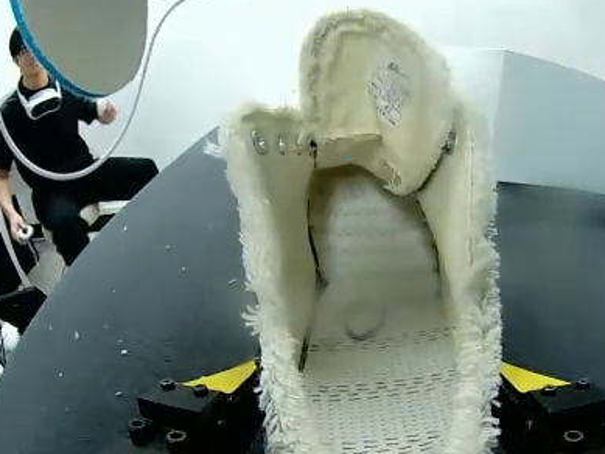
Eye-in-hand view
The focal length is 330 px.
which of the surface at <490, 103> and the surface at <464, 126> does the camera see from farther away
surface at <490, 103>
From where this photo was taken, how far away is the surface at <384, 372> in centimetres? Digits only.
11.5
Distance from camera to the surface at <397, 394>: does it exceed 4.4 centimetres? True or false?
True
Let me know the depth of the surface at <439, 17>. (in centimetres) Digits only.
118.7
Estimate how far the surface at <195, 324> lies from the surface at <439, 17> in the physical scene. (in centimetres) Digits only.
157.7
Which one is deeper in the image, the surface at <184, 89> or the surface at <195, 324>?
surface at <184, 89>
I need the actual distance from the surface at <384, 372> to the surface at <397, 394>, not the on-screen one. (in centimetres) Digits only.
1.1
